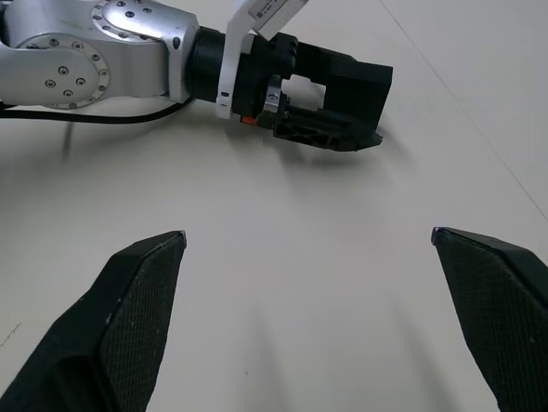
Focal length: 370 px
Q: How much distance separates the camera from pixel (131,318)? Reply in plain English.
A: Estimated at 0.067 m.
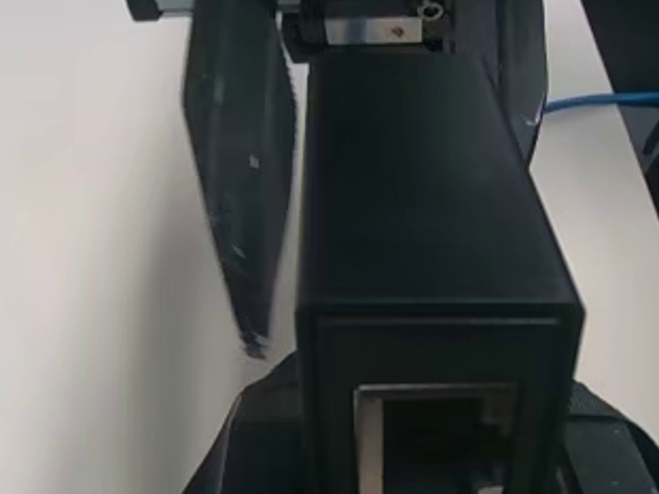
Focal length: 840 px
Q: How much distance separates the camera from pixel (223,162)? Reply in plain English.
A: Estimated at 0.126 m.
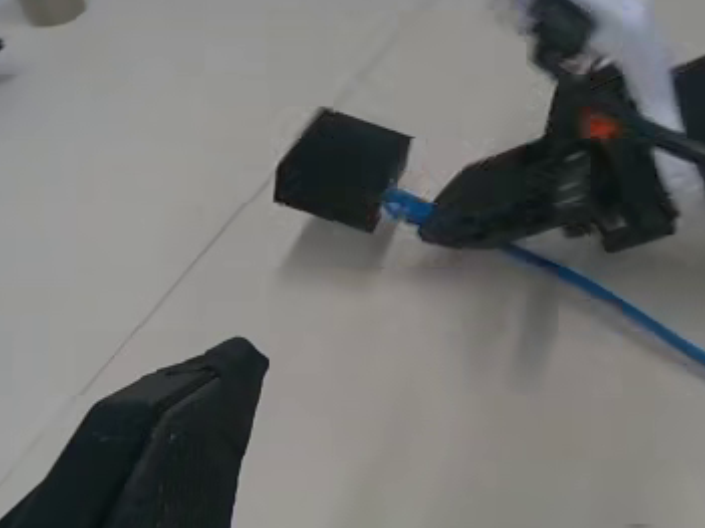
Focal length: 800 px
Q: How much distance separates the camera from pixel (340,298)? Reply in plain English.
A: Estimated at 0.338 m.
